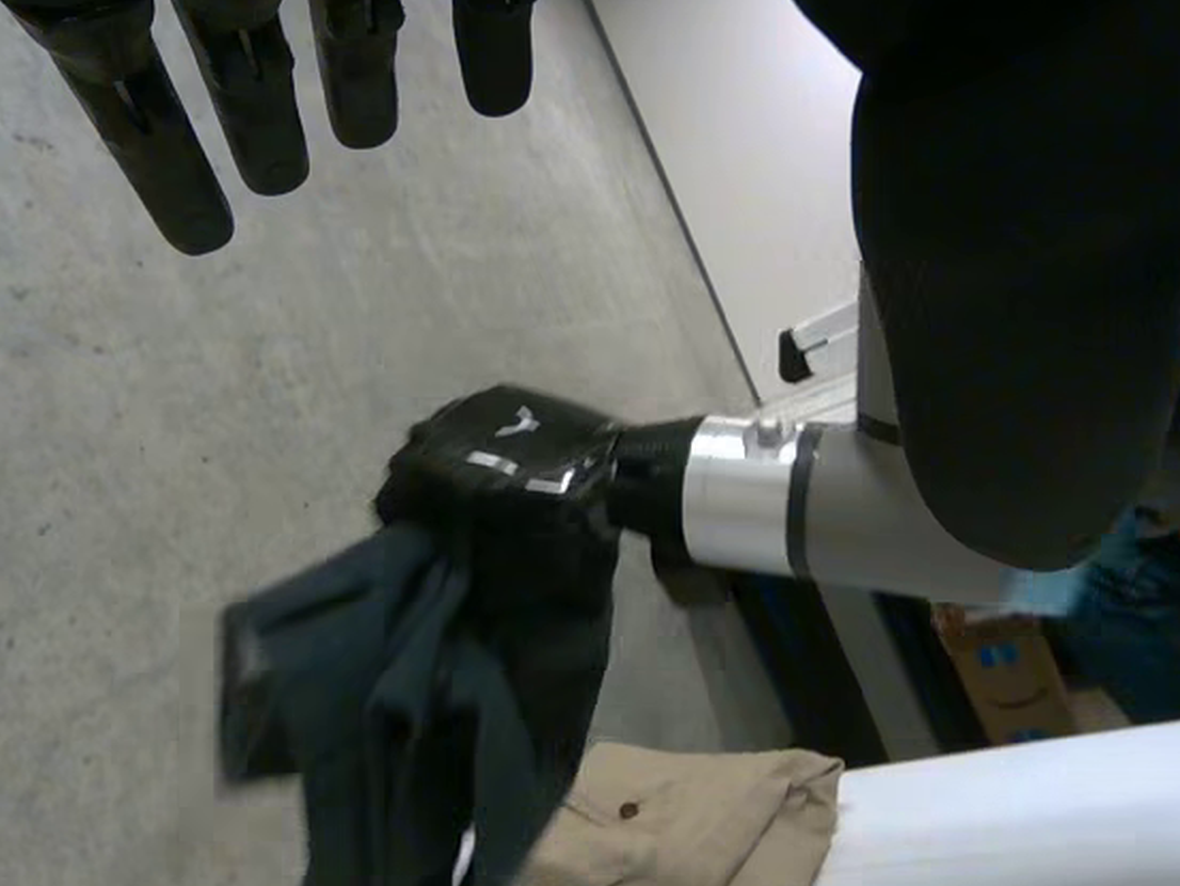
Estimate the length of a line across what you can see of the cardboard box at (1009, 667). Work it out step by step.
Real span ≈ 17.0 cm
Edges: (965, 688), (1049, 650)
Span in pixels = √((1049 - 965)² + (688 - 650)²) = 92 px
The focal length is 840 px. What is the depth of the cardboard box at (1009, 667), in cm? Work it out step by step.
Distance from the camera = focal length × real span / span in pixels = 840 × 17.0 / 92 = 155.2 cm
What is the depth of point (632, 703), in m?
1.381
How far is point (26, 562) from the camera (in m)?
0.662
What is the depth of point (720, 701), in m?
1.678
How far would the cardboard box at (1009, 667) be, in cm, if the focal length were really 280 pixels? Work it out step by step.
Distance from the camera = focal length × real span / span in pixels = 280 × 17.0 / 92 = 51.7 cm
